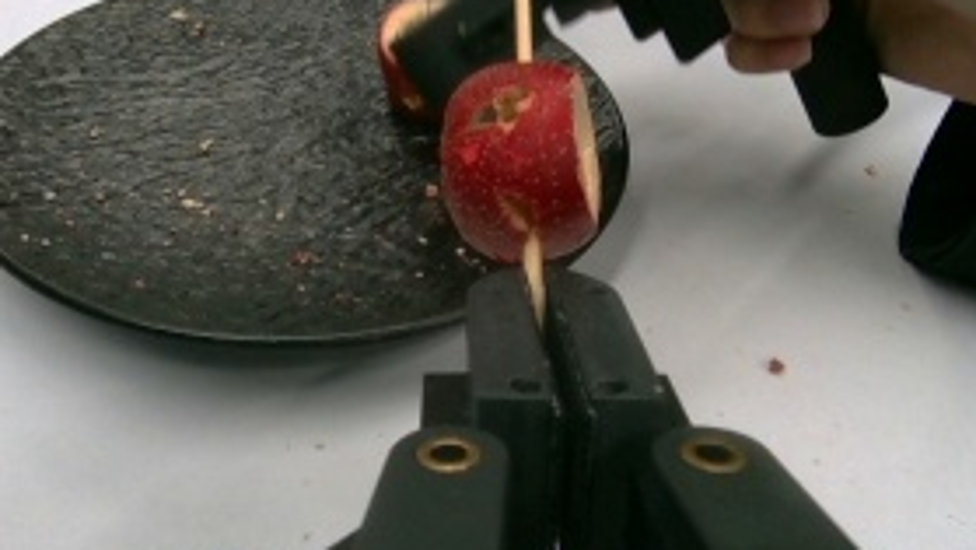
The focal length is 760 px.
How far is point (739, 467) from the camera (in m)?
0.07
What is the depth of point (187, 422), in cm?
18.5
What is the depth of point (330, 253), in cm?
21.6
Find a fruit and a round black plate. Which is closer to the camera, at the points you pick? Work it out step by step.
Fruit: pixel (522, 190), depth ≈ 9.0 cm
Round black plate: pixel (194, 176), depth ≈ 23.5 cm
Depths: 9.0 < 23.5
Closer to the camera: fruit
